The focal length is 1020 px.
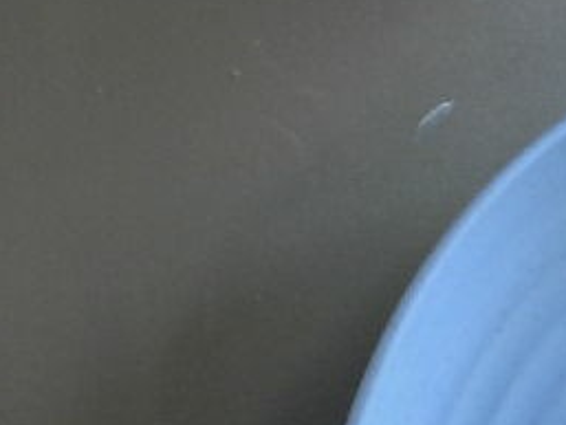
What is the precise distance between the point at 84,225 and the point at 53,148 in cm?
1.5

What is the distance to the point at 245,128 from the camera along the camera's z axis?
19.6 cm

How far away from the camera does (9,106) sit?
188 mm

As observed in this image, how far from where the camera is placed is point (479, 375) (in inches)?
7.25

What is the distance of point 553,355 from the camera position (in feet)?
0.633

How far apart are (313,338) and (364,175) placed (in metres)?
0.034

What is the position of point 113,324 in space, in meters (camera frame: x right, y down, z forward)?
(-0.030, 0.020, 0.182)

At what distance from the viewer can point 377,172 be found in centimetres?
19.9

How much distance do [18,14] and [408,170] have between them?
80mm

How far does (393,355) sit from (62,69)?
8.1cm

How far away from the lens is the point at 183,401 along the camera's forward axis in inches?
7.12

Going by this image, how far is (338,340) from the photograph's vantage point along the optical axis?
189 mm

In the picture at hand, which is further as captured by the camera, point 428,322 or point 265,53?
point 265,53

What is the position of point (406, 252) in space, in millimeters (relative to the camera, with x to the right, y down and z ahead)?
(24, 8, 196)

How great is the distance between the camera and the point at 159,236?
188 mm

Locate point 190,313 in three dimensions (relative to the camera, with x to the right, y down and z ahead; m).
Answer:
(-0.017, 0.018, 0.185)

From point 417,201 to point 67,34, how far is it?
0.242 feet

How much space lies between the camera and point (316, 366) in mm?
187
